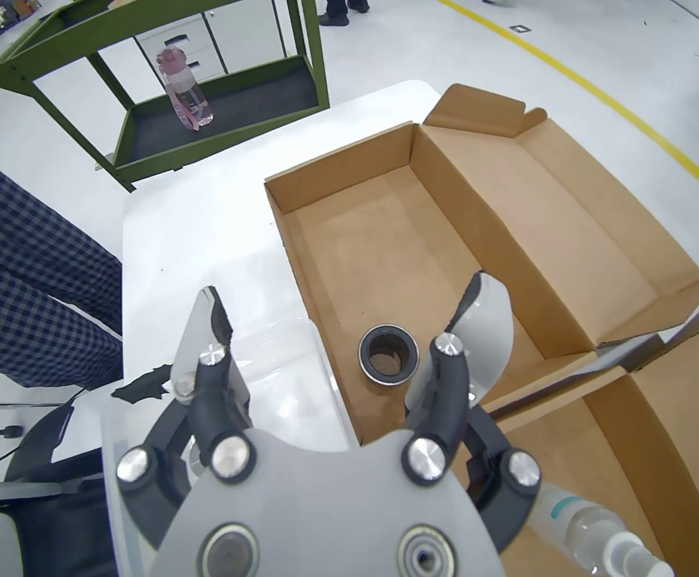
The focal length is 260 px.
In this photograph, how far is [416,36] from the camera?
1.66 m

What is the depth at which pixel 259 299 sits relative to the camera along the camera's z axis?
33.5cm

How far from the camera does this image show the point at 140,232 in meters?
0.42

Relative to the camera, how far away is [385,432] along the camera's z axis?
0.25m

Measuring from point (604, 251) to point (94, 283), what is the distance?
0.99 metres

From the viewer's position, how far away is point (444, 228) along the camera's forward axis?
0.33 metres

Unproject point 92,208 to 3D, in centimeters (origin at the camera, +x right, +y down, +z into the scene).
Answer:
(-131.3, -37.4, 132.6)

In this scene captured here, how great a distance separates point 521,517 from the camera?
0.192ft

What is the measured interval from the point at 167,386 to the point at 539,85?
79.85 inches

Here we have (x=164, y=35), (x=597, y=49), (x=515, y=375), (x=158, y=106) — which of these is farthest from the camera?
(x=597, y=49)

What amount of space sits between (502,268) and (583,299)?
74 millimetres

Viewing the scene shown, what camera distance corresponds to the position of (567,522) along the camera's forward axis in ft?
0.46

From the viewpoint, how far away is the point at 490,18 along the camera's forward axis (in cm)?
166.6

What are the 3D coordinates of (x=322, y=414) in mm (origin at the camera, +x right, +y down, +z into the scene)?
(-17, 142, 269)

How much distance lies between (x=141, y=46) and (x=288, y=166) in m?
1.57

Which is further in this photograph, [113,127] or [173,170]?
[113,127]

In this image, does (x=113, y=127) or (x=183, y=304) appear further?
(x=113, y=127)

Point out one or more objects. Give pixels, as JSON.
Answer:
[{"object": "black ring-shaped bearing", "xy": [387, 355]}]
